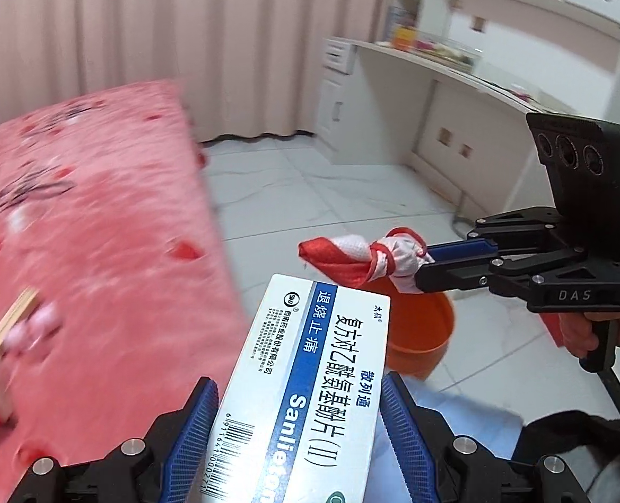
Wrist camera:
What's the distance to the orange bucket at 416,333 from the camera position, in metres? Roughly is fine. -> 0.70 metres.
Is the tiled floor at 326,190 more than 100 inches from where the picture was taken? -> Nope.
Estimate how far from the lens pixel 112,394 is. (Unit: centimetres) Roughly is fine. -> 22 centimetres.
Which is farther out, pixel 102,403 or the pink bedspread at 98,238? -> The pink bedspread at 98,238.
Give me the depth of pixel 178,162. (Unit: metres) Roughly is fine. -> 0.56 metres.
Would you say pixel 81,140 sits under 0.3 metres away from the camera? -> Nope.
